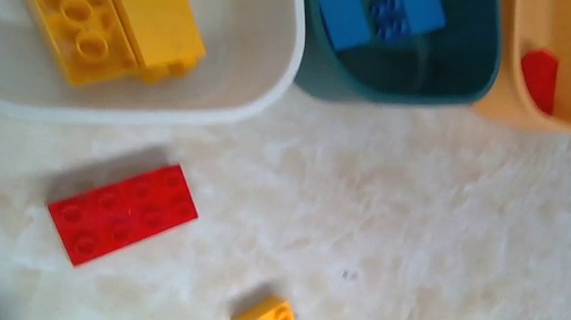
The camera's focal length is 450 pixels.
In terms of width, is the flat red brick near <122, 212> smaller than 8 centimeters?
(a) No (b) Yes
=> b
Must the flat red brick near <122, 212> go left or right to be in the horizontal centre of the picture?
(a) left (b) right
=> b
